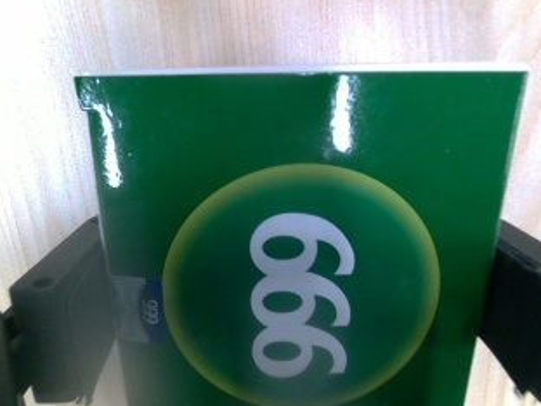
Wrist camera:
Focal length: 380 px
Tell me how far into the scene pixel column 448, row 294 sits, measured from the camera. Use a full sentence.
In this image, the depth of pixel column 448, row 294 is roughly 3.0 in.
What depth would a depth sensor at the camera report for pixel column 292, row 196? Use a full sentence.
The depth at pixel column 292, row 196 is 2.7 in.
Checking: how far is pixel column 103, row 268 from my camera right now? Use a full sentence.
As far as I can tell, pixel column 103, row 268 is 3.0 in from the camera.
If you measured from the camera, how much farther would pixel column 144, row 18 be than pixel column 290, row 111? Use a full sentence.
From the viewpoint, pixel column 144, row 18 is farther than pixel column 290, row 111 by approximately 2.4 in.
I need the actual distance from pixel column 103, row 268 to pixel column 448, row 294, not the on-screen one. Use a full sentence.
Taking depth into account, pixel column 103, row 268 and pixel column 448, row 294 are 2.7 in apart.
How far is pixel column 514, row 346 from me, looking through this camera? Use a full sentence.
Looking through the camera, pixel column 514, row 346 is about 3.0 in away.
